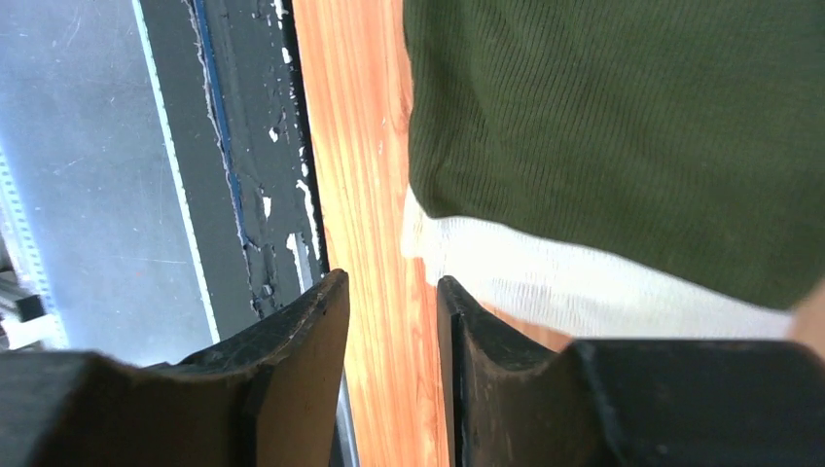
- Give me the range from the camera to the dark green ribbed-knit underwear.
A. 1 cm
B. 3 cm
C. 6 cm
D. 13 cm
- D
- For alignment with the dark green ribbed-knit underwear, is a left correction of the hand required?
A. Yes
B. No
- B
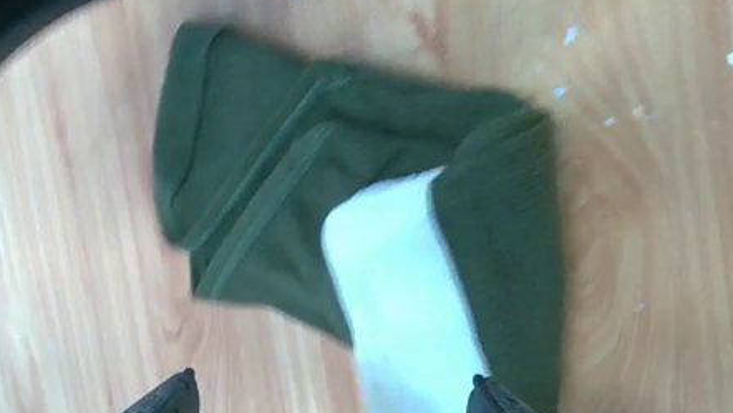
- Give me the range from the camera to the dark green ribbed underwear.
A. 17 cm
B. 24 cm
C. 12 cm
- B
- For alignment with the dark green ribbed underwear, is a left correction of the hand required?
A. No
B. Yes
- B
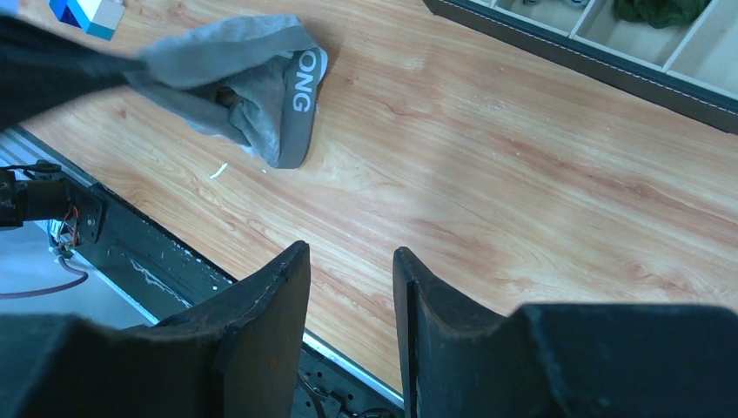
- Give me the range from the camera to the fabric at column 218, row 80.
A. 21 cm
B. 78 cm
C. 50 cm
D. 33 cm
- D
- For alignment with the fabric at column 218, row 80, is a left correction of the hand required?
A. Yes
B. No
- A
